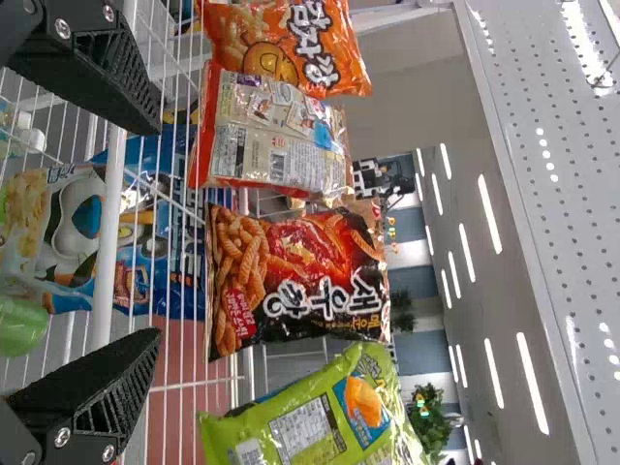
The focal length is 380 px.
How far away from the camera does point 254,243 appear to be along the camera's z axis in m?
0.399

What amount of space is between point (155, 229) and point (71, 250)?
0.095 metres

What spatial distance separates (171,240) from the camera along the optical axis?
46.6cm

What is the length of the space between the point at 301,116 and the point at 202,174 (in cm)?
14.7

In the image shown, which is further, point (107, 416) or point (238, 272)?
point (238, 272)

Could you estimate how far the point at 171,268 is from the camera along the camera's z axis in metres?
0.452

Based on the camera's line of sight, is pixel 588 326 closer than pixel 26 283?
Yes

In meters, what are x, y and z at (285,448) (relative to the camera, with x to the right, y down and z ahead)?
(-0.026, 0.196, 0.340)

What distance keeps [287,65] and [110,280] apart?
15.10 inches

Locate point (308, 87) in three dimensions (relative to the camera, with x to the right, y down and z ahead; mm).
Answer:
(-8, -200, 533)

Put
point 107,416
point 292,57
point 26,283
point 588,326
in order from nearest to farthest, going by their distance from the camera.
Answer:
point 107,416
point 588,326
point 26,283
point 292,57

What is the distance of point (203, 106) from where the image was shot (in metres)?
0.447

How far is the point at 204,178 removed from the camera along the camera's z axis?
0.420 m

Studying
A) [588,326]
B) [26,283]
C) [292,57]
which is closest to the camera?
[588,326]

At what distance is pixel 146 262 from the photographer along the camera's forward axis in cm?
44.7

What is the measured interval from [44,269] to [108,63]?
0.408 meters

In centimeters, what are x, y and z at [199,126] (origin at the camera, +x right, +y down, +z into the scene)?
(-13.3, -12.0, 44.0)

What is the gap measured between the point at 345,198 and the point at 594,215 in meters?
0.281

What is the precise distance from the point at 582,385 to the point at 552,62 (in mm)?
393

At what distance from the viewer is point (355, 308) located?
41.6cm

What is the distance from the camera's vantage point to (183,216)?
0.483 m

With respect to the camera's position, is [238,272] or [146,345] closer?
[146,345]

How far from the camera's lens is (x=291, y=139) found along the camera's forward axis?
1.519 ft
